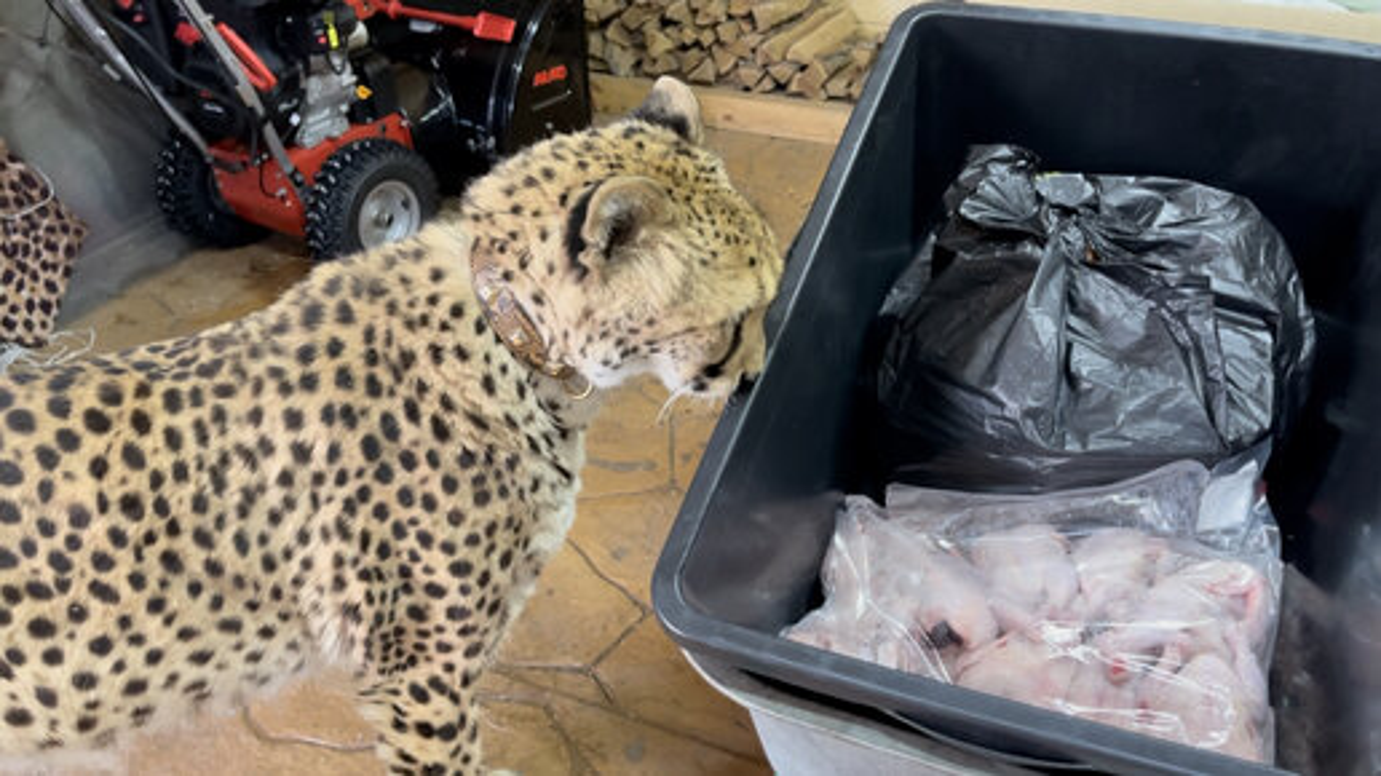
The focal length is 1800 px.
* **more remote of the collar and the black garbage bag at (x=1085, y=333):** black garbage bag
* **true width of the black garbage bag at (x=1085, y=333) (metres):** 0.3
